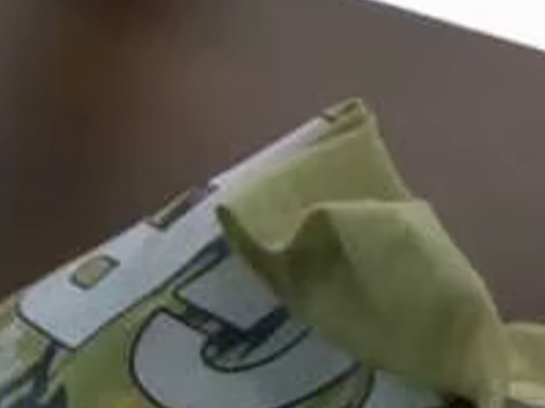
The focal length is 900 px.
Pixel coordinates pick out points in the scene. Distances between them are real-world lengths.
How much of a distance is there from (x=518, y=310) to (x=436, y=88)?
7.77 inches

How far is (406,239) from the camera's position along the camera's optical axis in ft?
0.78

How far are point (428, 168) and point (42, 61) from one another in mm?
223

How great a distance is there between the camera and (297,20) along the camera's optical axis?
605 mm

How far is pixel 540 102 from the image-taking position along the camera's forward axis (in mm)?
678

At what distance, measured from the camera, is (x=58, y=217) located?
1.310 feet

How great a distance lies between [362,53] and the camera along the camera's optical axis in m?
0.61

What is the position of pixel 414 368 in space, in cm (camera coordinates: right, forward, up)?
(3.9, 23.9, -4.4)

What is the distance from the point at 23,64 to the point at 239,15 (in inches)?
6.43

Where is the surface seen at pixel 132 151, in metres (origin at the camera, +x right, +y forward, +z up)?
(-0.063, 0.446, 0.024)

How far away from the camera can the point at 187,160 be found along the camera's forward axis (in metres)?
0.46

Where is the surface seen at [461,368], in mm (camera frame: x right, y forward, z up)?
(50, 234, -43)

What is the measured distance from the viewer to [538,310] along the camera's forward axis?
0.49 meters

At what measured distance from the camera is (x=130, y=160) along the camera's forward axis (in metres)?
0.44

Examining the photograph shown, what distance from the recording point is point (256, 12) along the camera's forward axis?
0.59 m
